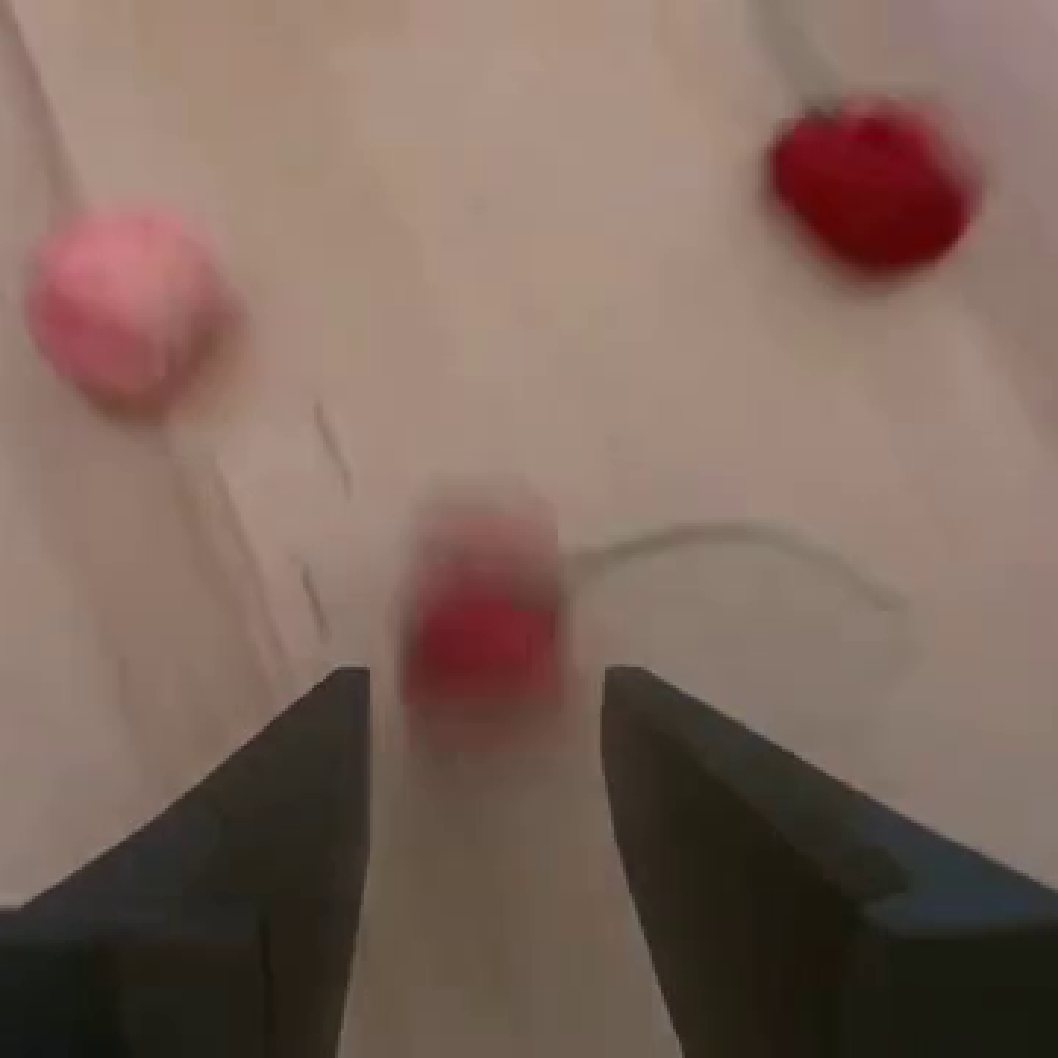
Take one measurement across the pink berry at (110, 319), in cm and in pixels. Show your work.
Physical span ≈ 2.6 cm
Endpoints: (67, 378), (180, 227)
Span in pixels = sqrt((180 - 67)^2 + (378 - 227)^2) = 189 px
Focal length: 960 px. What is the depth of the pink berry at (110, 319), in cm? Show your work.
Distance from the camera = focal length * physical span / span in pixels = 960 * 2.6 / 189 = 13.2 cm
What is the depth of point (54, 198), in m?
0.150
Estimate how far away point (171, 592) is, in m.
0.133
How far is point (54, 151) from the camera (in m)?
0.152
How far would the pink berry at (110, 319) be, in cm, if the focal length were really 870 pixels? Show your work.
Distance from the camera = focal length * physical span / span in pixels = 870 * 2.6 / 189 = 12.0 cm
